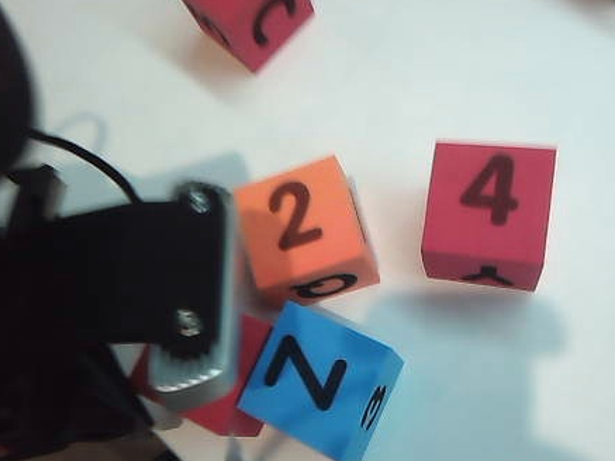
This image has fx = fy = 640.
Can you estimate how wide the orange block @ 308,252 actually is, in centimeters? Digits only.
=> 5.2
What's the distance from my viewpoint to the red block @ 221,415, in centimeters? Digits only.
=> 27.5
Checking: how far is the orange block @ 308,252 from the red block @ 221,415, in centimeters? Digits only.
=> 7.9
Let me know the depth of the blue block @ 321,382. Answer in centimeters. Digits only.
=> 26.2
